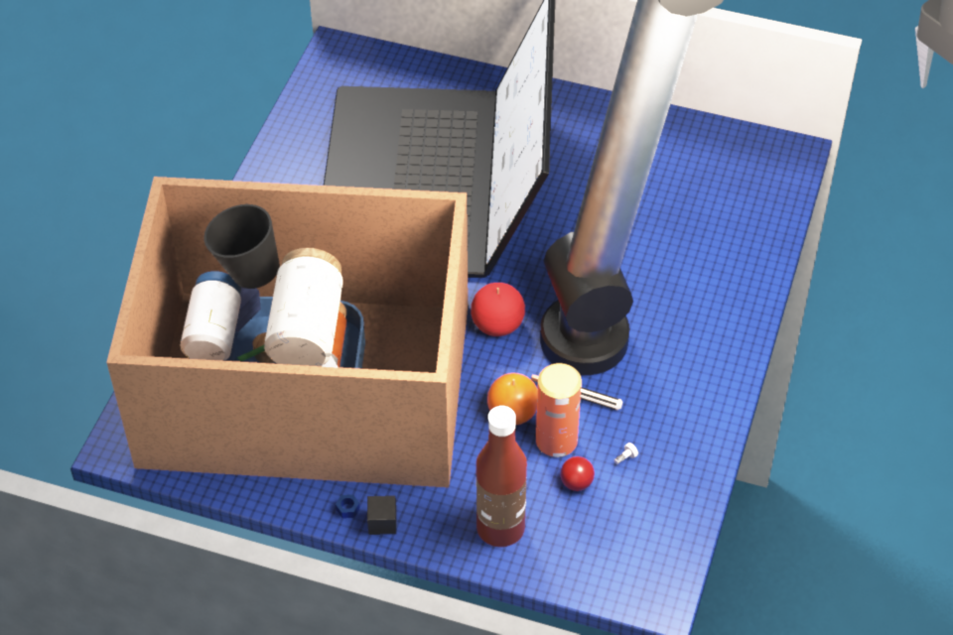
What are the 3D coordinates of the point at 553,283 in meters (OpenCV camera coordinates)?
(0.098, -0.044, 2.372)

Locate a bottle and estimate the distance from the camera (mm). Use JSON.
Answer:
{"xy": [501, 482], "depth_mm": 2167}

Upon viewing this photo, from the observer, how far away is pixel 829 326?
11.974 ft

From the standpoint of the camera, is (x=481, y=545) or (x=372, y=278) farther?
(x=372, y=278)

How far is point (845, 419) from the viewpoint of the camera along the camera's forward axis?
138.17 inches

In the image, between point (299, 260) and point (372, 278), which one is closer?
point (299, 260)

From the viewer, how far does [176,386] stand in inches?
86.88

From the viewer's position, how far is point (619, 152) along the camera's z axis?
2165 mm

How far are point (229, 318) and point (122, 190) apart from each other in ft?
5.373

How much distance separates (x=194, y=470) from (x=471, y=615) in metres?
0.876

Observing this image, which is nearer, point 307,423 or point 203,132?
point 307,423

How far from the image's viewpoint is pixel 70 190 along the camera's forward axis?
389.0cm

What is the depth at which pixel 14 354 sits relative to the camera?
3616 mm

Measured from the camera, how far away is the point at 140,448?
7.599 ft

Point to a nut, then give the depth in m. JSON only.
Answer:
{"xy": [344, 501], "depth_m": 2.311}

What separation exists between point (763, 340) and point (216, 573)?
1072 millimetres

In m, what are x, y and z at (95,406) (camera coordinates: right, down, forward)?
(-0.725, 0.169, 3.537)

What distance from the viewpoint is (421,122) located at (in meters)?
2.717

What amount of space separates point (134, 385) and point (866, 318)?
1869 mm
